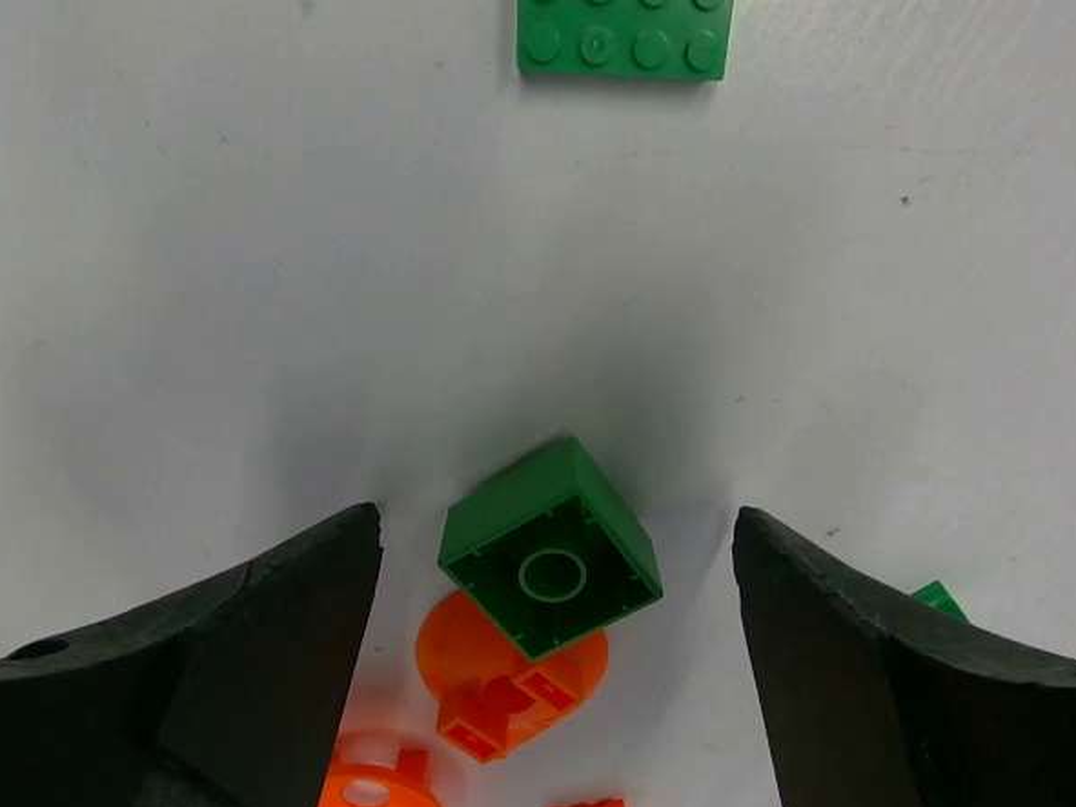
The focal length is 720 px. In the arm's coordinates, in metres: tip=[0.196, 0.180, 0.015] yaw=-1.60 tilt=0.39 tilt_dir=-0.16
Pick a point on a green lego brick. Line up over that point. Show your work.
Green lego brick: at (550, 551)
Where the gripper would land: (553, 522)
Gap right in the picture ≈ 0.000 m
Gap up in the picture ≈ 0.003 m
Picture right, in the arm's axes = (cos(yaw), sin(yaw)) = (cos(-1.60), sin(-1.60)) = (-0.029, -1.000)
Picture up, in the arm's axes = (-sin(yaw), cos(yaw)) = (1.000, -0.029)
Move = gap right * picture right + gap up * picture up = 0.000 * (-0.029, -1.000) + 0.003 * (1.000, -0.029) = (0.003, 0.000) m
New position = tip + move = (0.196, 0.180) + (0.003, 0.000) = (0.199, 0.180) m
Length of the move = sqrt(0.003^2 + 0.000^2) = 0.003 m
Lined up to begin with (within 0.02 m)? 0.003 < 0.02, so yes
